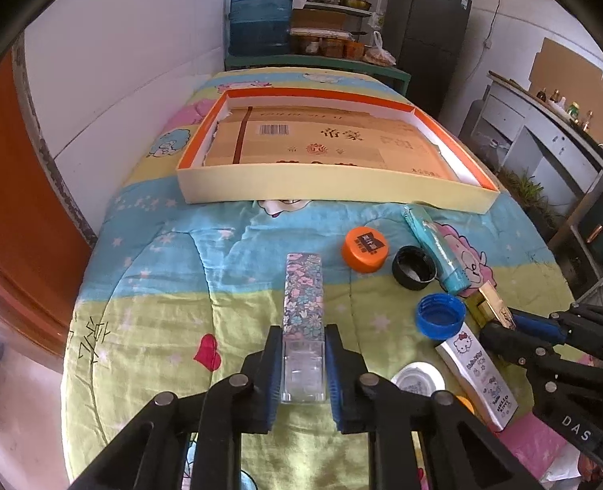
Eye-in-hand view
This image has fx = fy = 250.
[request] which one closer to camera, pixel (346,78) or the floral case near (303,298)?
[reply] The floral case near (303,298) is the nearer one.
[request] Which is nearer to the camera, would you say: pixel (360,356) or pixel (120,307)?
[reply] Pixel (360,356) is nearer.
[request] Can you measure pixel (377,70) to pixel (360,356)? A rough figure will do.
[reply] 46 inches or so.
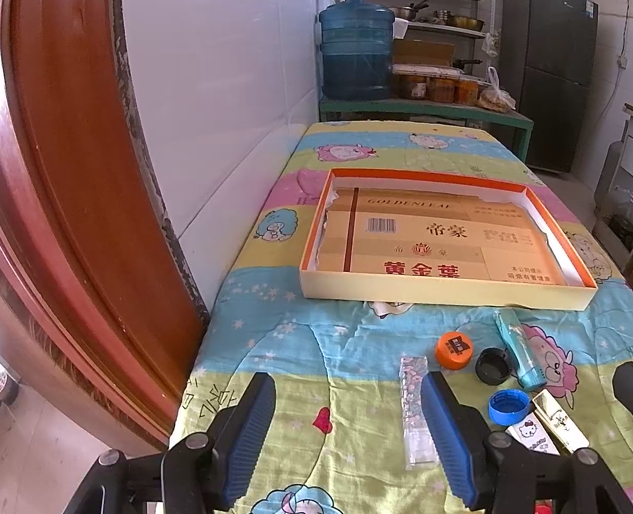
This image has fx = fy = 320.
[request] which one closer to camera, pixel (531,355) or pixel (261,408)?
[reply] Pixel (261,408) is the nearer one.
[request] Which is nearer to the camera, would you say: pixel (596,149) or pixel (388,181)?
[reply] Pixel (388,181) is nearer.
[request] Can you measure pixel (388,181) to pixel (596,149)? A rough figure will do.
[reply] 88 inches or so.
